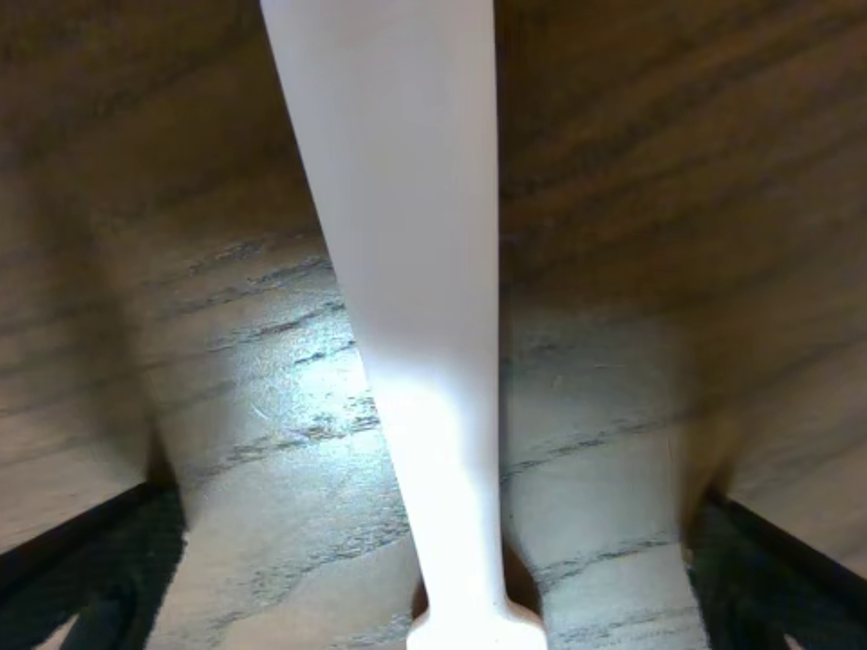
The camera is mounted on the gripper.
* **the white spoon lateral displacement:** 0.4 centimetres left
